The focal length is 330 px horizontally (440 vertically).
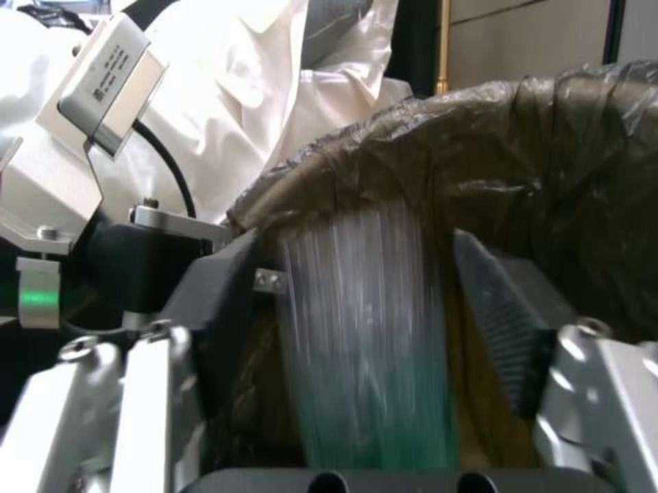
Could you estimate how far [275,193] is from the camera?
168mm

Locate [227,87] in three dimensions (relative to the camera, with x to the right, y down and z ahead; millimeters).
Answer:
(-128, -148, 426)

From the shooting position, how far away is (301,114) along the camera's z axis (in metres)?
0.60

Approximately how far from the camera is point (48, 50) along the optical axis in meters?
0.34

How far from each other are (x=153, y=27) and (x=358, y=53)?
1.273ft

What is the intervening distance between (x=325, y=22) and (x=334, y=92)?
9.7 cm

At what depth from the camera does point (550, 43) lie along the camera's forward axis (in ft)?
2.09

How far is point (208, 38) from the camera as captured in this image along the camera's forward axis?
0.41 meters

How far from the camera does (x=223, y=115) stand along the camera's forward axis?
0.43m

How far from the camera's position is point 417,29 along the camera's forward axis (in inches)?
31.40

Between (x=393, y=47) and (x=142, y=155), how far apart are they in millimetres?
640

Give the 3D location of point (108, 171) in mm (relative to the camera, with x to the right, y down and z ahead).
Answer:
(-245, -60, 374)

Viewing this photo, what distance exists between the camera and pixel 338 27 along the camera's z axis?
0.64 metres

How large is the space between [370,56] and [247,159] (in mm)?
363

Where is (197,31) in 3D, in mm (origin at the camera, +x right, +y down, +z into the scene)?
(-160, -194, 409)

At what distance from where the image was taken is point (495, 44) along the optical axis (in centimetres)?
71.1
